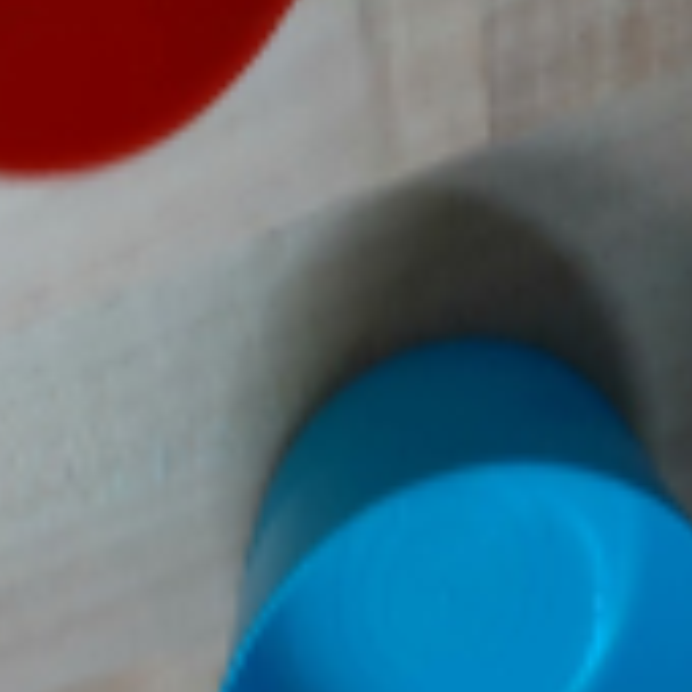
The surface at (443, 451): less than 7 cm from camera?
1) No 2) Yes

1) No

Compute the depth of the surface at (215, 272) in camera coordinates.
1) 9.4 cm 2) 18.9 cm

2) 18.9 cm

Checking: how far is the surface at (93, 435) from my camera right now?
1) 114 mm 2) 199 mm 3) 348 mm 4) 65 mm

2) 199 mm

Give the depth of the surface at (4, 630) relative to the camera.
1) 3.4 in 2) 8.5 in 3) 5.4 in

2) 8.5 in

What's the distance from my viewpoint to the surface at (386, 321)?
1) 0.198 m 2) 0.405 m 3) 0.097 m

1) 0.198 m

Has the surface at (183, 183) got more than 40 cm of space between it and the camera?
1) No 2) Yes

1) No

